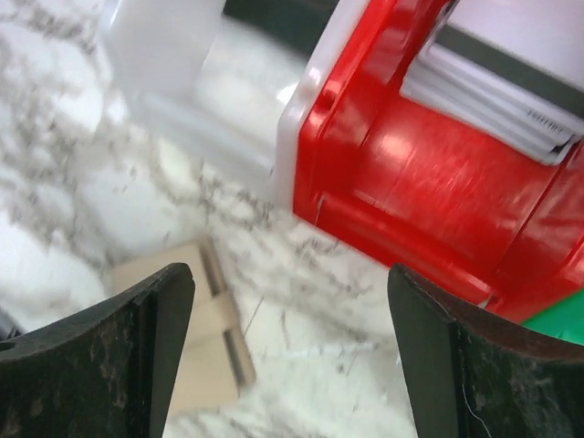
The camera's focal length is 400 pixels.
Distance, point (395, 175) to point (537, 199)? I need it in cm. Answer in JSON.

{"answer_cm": 7.4}

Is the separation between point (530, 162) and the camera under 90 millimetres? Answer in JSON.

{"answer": false}

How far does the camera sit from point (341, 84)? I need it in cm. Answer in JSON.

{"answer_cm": 15.4}

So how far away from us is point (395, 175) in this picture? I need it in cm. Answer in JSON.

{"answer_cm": 22.3}

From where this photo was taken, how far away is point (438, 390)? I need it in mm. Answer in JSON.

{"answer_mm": 91}

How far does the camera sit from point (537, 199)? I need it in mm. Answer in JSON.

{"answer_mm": 201}

